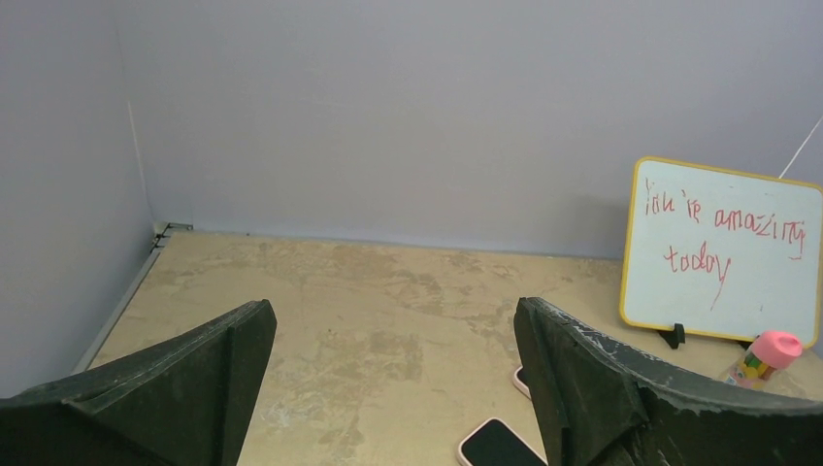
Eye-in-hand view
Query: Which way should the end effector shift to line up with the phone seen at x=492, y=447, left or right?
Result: For the phone seen at x=492, y=447, it's right.
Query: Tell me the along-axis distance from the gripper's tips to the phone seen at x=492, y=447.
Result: Still 58 mm.
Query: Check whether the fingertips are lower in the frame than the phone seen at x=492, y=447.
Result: No.
